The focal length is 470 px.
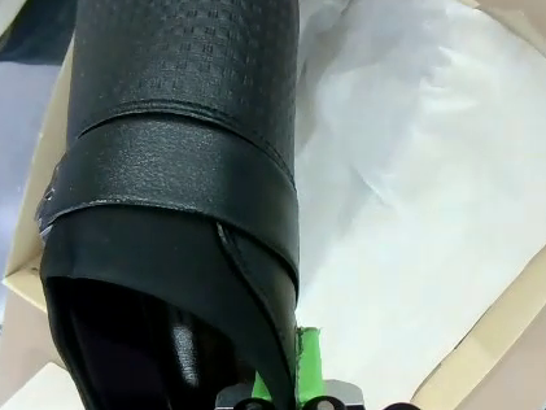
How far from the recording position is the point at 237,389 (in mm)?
112

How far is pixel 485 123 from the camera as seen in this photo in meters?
0.256

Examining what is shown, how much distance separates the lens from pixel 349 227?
27.5 centimetres

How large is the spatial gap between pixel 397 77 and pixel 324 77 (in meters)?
0.069

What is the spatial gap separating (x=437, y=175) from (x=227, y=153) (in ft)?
0.660

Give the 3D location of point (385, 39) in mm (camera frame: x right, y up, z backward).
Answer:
(66, 96, -256)

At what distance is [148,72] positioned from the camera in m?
0.104

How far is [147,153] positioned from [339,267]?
0.674 feet

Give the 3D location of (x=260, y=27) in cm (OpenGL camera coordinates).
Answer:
(-0.3, 4.6, -11.7)

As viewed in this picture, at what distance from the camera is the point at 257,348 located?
9.8 centimetres

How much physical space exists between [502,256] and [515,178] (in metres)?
0.079

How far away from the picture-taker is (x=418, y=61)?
24.1 centimetres

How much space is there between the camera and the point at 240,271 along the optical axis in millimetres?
96

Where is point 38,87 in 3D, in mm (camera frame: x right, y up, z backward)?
(-784, 399, -1405)

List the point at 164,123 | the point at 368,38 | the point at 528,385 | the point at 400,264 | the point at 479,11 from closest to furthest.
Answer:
the point at 164,123, the point at 479,11, the point at 368,38, the point at 400,264, the point at 528,385

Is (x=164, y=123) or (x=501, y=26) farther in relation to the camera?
(x=501, y=26)

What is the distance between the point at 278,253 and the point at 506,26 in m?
0.211

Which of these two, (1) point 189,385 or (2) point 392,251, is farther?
(2) point 392,251

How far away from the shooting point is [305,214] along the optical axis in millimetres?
279

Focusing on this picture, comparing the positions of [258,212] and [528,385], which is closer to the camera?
[258,212]

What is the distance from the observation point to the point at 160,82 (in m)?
0.103

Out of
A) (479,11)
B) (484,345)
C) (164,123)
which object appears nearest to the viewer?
(164,123)

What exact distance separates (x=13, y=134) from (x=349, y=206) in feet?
5.103
